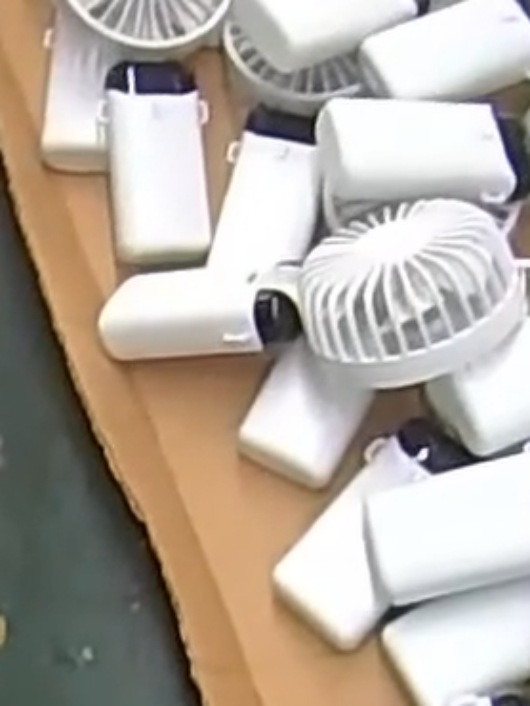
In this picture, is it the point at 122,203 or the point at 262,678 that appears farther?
the point at 122,203

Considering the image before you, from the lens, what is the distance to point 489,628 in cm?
55.0

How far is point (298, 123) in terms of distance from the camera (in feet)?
2.147

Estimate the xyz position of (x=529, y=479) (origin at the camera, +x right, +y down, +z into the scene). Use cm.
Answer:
(10.1, 4.8, 53.1)

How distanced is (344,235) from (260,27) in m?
0.111

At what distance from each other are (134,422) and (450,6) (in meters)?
0.244

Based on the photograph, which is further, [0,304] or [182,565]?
[0,304]

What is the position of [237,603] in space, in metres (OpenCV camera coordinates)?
(-0.011, 0.104, 0.589)

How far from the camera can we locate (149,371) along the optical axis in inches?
24.46

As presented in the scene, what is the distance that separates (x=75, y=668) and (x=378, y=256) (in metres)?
0.209

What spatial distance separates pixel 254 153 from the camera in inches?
25.65

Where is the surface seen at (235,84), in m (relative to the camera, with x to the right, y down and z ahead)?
(-0.015, -0.138, 0.705)

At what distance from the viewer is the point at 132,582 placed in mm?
602

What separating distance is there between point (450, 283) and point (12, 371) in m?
0.212

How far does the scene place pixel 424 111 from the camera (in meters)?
0.597

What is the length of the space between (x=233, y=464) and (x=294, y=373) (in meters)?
0.053

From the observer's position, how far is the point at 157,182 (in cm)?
64.5

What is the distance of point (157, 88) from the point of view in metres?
0.640

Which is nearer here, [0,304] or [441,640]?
[441,640]

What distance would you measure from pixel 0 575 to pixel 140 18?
265mm

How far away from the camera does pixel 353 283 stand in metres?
0.541
